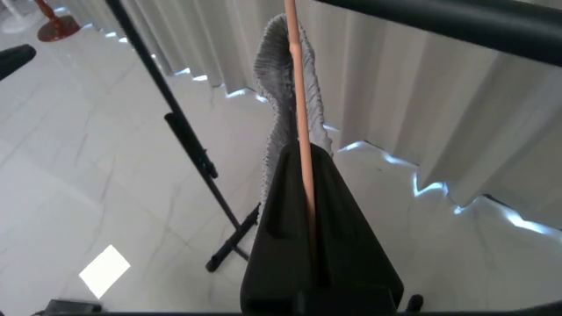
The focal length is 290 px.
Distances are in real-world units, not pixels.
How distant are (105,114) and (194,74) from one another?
0.610 metres

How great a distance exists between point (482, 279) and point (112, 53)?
260.7 cm

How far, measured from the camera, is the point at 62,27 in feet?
7.730

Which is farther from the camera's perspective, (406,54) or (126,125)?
(126,125)

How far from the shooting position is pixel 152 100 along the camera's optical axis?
1.794 metres

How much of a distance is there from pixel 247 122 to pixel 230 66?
0.341m

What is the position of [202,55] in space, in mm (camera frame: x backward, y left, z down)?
(-1672, 451, -599)

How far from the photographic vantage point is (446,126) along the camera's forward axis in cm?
97.4

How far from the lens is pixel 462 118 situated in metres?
0.877

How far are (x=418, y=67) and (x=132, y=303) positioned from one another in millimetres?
1377

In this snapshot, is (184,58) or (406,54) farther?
(184,58)

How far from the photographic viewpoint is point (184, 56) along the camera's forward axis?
1.810 metres

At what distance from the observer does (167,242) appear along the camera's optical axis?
1.247m

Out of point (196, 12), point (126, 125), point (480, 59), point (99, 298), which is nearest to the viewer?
point (480, 59)

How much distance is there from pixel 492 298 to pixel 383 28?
1022 millimetres

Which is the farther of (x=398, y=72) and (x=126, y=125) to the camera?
(x=126, y=125)

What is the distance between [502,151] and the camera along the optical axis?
2.849 ft

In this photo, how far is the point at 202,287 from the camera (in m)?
1.126

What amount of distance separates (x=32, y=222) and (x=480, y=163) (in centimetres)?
197.3

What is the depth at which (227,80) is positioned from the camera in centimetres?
170.4

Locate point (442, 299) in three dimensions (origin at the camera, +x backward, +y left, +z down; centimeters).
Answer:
(-101.2, -59.5, 52.2)

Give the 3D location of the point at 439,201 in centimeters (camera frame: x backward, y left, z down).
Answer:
(-121.8, -70.0, 19.5)

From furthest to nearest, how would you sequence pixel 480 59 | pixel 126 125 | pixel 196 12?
pixel 126 125, pixel 196 12, pixel 480 59
